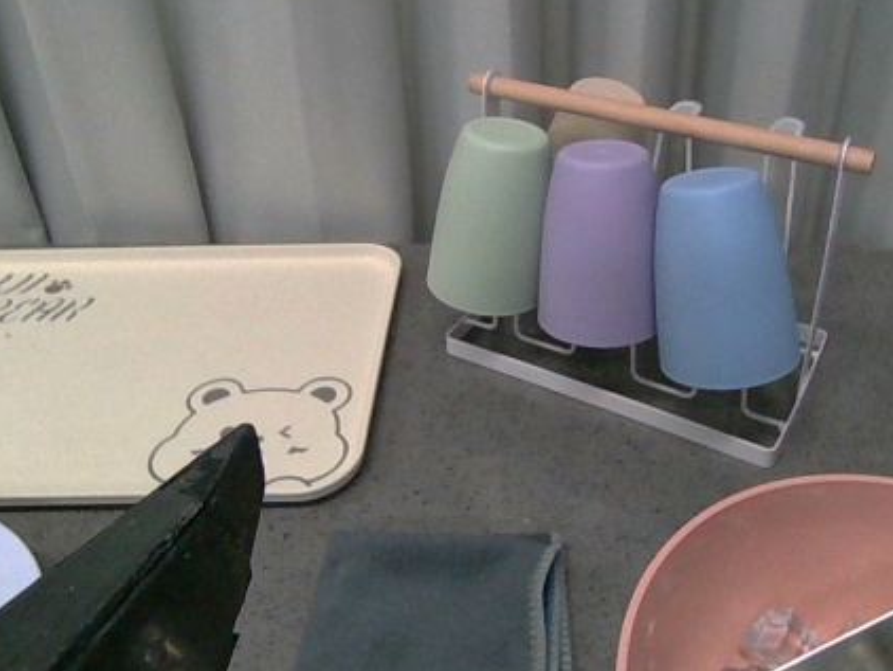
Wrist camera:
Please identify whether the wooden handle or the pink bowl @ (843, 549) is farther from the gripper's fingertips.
the wooden handle

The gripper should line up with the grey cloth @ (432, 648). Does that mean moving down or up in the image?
down

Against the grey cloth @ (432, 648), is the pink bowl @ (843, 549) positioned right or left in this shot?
right

